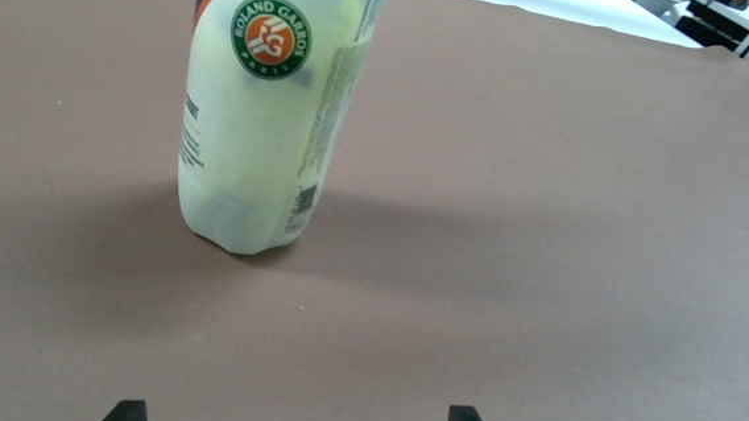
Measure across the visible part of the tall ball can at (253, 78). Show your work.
Actual span ≈ 6.8 cm
Edge pixels: (187, 71), (352, 90)
Apparent span = √((352 - 187)² + (90 - 71)²) = 166 px
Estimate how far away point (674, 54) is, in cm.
88.0
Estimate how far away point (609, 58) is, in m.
0.75
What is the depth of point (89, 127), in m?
0.30
